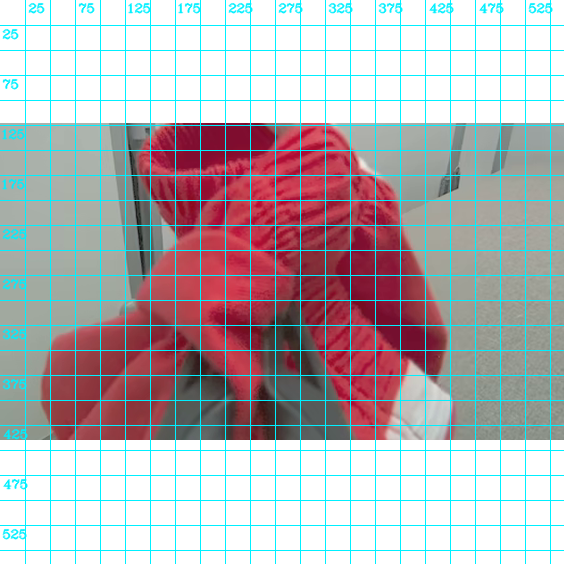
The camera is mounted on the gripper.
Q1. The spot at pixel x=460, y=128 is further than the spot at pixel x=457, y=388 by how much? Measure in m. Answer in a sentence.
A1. Along the viewing axis, the spot at pixel x=460, y=128 lies beyond the spot at pixel x=457, y=388 by 1.046 m.

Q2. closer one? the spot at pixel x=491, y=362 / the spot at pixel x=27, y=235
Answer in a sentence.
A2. In this photo, of the spot at pixel x=491, y=362 and the spot at pixel x=27, y=235, the one closer to the camera is the spot at pixel x=491, y=362.

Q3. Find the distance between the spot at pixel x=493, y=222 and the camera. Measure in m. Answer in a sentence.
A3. From the lens, the spot at pixel x=493, y=222 is about 0.799 m away.

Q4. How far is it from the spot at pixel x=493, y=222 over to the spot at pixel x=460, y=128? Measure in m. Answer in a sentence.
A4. The distance separating the spot at pixel x=493, y=222 and the spot at pixel x=460, y=128 is roughly 0.838 m.

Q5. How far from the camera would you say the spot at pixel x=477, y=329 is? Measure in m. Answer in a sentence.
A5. As far as I can tell, the spot at pixel x=477, y=329 is 0.551 m from the camera.

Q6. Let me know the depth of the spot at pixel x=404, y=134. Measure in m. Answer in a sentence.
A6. The spot at pixel x=404, y=134 appears at a camera distance of 1.297 m.

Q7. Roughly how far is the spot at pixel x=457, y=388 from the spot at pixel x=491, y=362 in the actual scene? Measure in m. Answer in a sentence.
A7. A string stretched from the spot at pixel x=457, y=388 to the spot at pixel x=491, y=362 would measure 0.051 m.

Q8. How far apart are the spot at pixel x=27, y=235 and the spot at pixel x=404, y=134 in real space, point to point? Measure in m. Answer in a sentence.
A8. The distance from the spot at pixel x=27, y=235 to the spot at pixel x=404, y=134 is 0.949 m.

